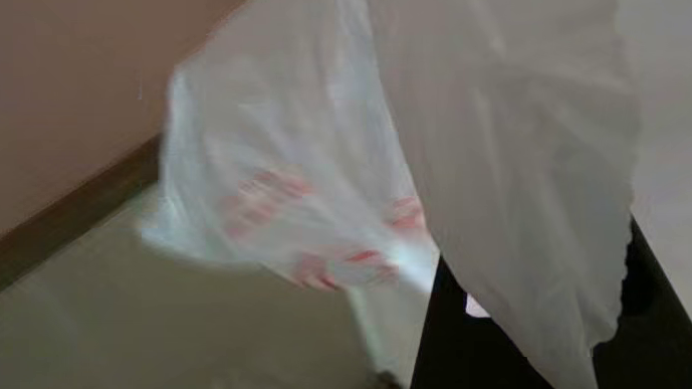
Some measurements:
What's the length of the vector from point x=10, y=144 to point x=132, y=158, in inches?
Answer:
About 2.3 inches apart.
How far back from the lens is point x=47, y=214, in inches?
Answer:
Around 13.2 inches.
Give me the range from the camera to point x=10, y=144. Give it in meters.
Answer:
It's 0.304 meters away.
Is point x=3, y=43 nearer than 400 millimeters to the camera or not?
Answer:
yes
